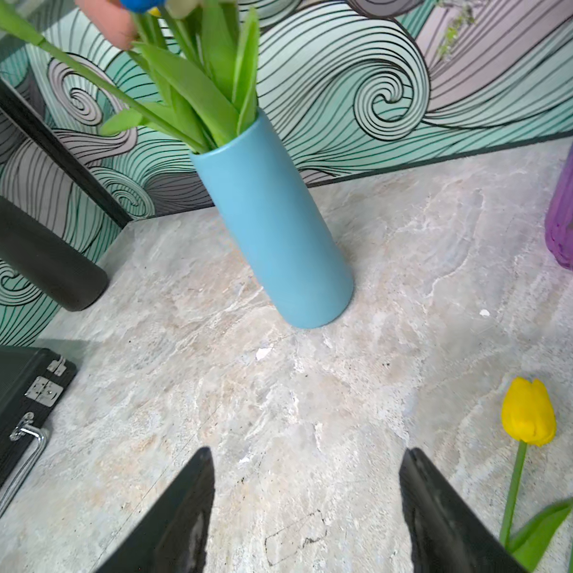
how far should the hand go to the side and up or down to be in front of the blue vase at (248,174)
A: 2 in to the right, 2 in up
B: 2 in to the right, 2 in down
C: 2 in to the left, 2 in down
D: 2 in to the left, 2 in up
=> D
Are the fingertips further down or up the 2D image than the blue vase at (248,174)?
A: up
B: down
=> B
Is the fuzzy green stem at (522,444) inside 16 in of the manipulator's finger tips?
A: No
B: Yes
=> B
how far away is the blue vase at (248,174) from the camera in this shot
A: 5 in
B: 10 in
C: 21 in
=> B
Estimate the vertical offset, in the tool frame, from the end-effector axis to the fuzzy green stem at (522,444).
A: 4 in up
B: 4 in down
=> B
